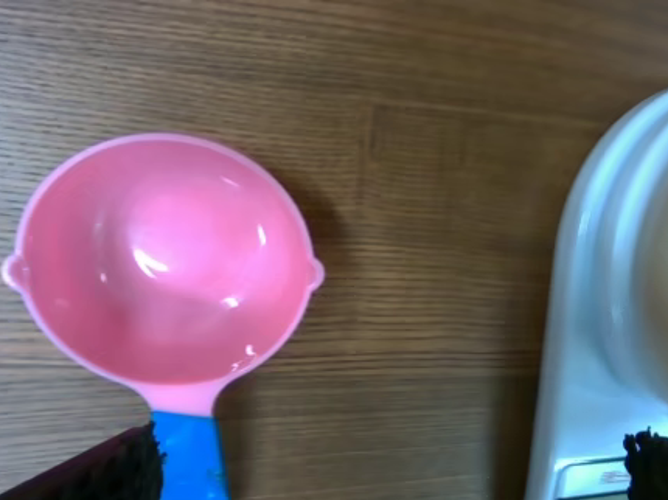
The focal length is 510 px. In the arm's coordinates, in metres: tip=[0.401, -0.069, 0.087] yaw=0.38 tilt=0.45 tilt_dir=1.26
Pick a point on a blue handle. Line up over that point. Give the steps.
Blue handle: at (196, 494)
Where the gripper would land: (326, 342)
Error right in the picture ≈ -0.045 m
Error up in the picture ≈ -0.042 m
Picture right, in the arm's axes = (cos(yaw), sin(yaw)) = (cos(0.38), sin(0.38)) = (0.929, 0.371)
Picture up, in the arm's axes = (-sin(yaw), cos(yaw)) = (-0.371, 0.929)
Move = error right × picture right + error up × picture up = -0.045 × (0.929, 0.371) + (-0.042) × (-0.371, 0.929) = (-0.026, -0.056) m
Target = tip + move = (0.401, -0.069) + (-0.026, -0.056) = (0.375, -0.125) m
Distance to move = √((-0.026)² + (-0.056)²) = 0.062 m
Already lined up (within 0.02 m)? 0.062 ≥ 0.02, so no
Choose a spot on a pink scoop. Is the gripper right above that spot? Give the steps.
Pink scoop: at (162, 269)
Where the gripper would land: (326, 342)
Error right in the picture ≈ -0.054 m
Error up in the picture ≈ 0.030 m
Picture right, in the arm's axes = (cos(yaw), sin(yaw)) = (cos(0.38), sin(0.38)) = (0.929, 0.371)
Picture up, in the arm's axes = (-sin(yaw), cos(yaw)) = (-0.371, 0.929)
Move = error right × picture right + error up × picture up = -0.054 × (0.929, 0.371) + 0.030 × (-0.371, 0.929) = (-0.061, 0.008) m
Target = tip + move = (0.401, -0.069) + (-0.061, 0.008) = (0.340, -0.061) m
Distance to move = √((-0.061)² + 0.008²) = 0.062 m
Lined up (within 0.02 m)? 0.062 ≥ 0.02, so no
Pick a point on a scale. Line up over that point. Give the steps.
Scale: at (600, 404)
Where the gripper would land: (326, 342)
Error right in the picture ≈ 0.107 m
Error up in the picture ≈ -0.028 m
Picture right, in the arm's axes = (cos(yaw), sin(yaw)) = (cos(0.38), sin(0.38)) = (0.929, 0.371)
Picture up, in the arm's axes = (-sin(yaw), cos(yaw)) = (-0.371, 0.929)
Move = error right × picture right + error up × picture up = 0.107 × (0.929, 0.371) + (-0.028) × (-0.371, 0.929) = (0.110, 0.014) m
Target = tip + move = (0.401, -0.069) + (0.110, 0.014) = (0.511, -0.055) m
Distance to move = √(0.110² + 0.014²) = 0.111 m
Already lined up (within 0.02 m)? 0.111 ≥ 0.02, so no
